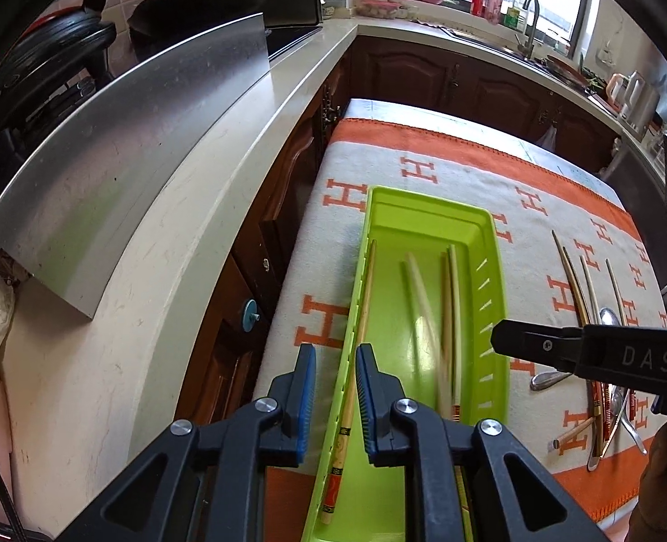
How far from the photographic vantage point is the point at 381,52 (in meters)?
0.655

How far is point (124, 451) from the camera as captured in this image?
0.260 feet

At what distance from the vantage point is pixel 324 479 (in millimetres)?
123

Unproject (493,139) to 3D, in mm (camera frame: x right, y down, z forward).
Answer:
(286, -238, 395)

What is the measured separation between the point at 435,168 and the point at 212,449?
36.3cm

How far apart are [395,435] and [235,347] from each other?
0.797 ft

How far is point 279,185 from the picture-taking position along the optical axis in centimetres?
34.5

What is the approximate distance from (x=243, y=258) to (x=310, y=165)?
10.23 inches

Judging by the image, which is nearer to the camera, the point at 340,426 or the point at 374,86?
the point at 340,426

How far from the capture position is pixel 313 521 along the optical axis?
106 millimetres

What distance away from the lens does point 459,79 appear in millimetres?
664

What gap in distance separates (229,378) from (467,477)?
26.8 centimetres

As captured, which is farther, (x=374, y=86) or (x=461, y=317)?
(x=374, y=86)

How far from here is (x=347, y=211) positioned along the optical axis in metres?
0.279

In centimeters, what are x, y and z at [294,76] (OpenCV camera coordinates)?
(-4.6, -23.6, 27.3)

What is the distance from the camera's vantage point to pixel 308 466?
15.9 centimetres
